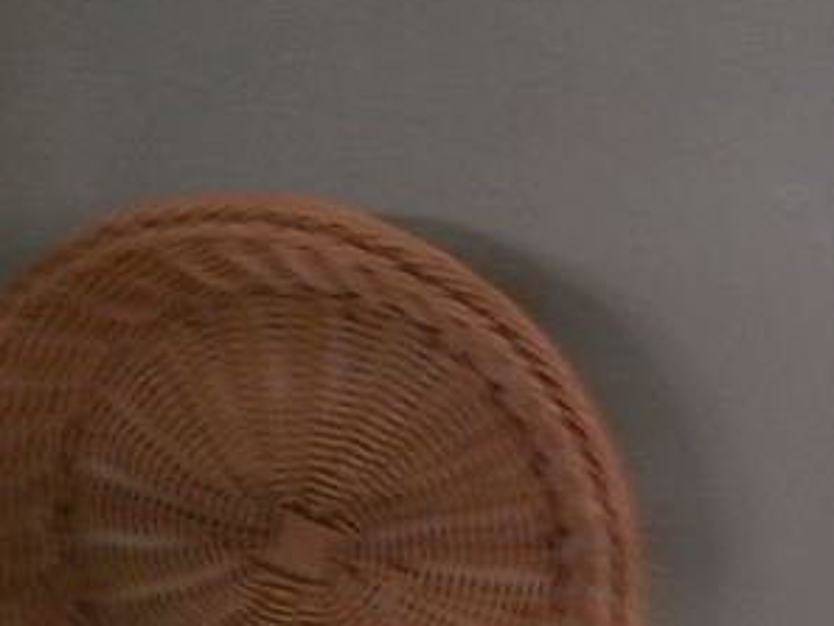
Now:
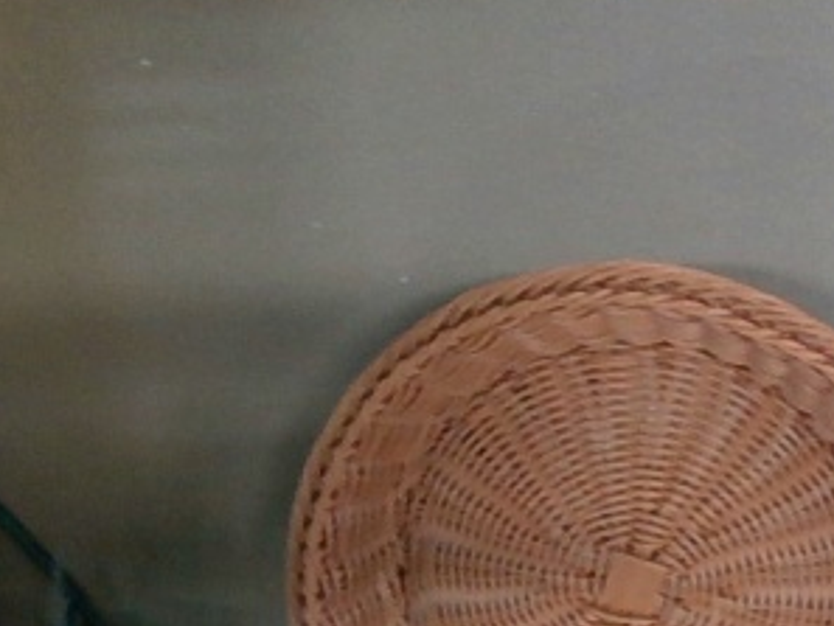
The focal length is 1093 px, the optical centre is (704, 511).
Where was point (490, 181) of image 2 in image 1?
[182, 99]
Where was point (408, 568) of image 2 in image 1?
[72, 505]
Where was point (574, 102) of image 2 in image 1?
[275, 26]
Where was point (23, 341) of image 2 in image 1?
out of view
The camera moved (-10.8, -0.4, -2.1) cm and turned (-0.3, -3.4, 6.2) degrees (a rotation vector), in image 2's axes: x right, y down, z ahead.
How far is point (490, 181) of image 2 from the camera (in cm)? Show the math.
In image 1: (182, 99)
Lens distortion: small
Without the rotation = (182, 99) rotated by (0.3, 3.4, -6.2) degrees = (218, 158)
Disparity in x = 218 - 490 = -272 px
Pixels from centre = 218 - 704 = -486 px
Depth = (focal length * move right - pixels from centre * move ahead) / disparity = (1093 * (-10.8) - (-486) * (-2.1)) / (-272) = (-11804.4 - 1020.6) / (-272) = -12825 / (-272) = 47.2 cm
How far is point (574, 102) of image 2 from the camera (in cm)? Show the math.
In image 1: (275, 26)
Lens distortion: small
Without the rotation = (275, 26) rotated by (0.3, 3.4, -6.2) degrees = (299, 75)
Disparity in x = 299 - 574 = -275 px
Pixels from centre = 299 - 704 = -405 px
Depth = (focal length * move right - pixels from centre * move ahead) / disparity = (1093 * (-10.8) - (-405) * (-2.1)) / (-275) = (-11804.4 - 850.5) / (-275) = -12654.9 / (-275) = 46.0 cm
